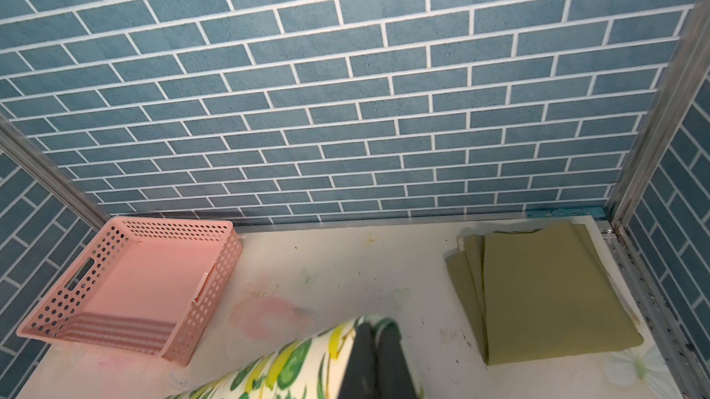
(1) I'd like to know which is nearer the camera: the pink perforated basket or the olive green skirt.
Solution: The olive green skirt.
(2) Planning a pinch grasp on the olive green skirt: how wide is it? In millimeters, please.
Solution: Roughly 240 millimetres.
